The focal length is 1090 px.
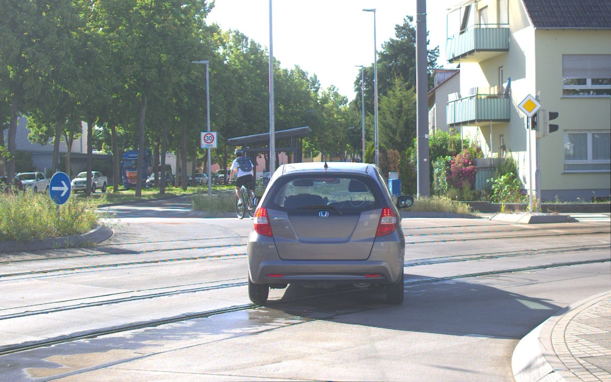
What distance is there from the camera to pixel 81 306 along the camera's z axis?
38.3ft

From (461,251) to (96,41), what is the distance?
37.8 m

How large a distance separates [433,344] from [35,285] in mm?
6273

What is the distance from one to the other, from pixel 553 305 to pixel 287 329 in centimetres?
320

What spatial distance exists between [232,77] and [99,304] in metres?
61.3

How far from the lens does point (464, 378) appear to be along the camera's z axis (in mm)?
7947

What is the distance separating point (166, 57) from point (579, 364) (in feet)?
157

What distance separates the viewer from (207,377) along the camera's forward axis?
8.05 m

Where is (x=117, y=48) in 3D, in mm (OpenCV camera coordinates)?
(-9258, -6844, 54265)

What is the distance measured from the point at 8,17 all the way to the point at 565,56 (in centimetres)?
2331

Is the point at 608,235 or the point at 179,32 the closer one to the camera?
the point at 608,235

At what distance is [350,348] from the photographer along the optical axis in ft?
30.1

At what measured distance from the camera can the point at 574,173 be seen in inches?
1567

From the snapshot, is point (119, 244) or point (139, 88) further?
point (139, 88)

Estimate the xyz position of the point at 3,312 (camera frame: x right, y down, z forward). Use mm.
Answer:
(-3127, 1298, 11365)

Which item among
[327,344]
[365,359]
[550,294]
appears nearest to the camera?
[365,359]

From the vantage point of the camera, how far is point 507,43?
4270 centimetres

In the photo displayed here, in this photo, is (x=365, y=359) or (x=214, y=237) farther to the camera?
(x=214, y=237)

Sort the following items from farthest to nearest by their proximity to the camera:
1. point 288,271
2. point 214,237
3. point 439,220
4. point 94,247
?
point 439,220 > point 214,237 > point 94,247 > point 288,271

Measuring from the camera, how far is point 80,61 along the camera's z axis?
4943cm

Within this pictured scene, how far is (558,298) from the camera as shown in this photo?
1244 cm

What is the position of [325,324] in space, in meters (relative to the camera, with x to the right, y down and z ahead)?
(0.22, 1.35, 10.76)

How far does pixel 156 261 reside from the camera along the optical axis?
654 inches
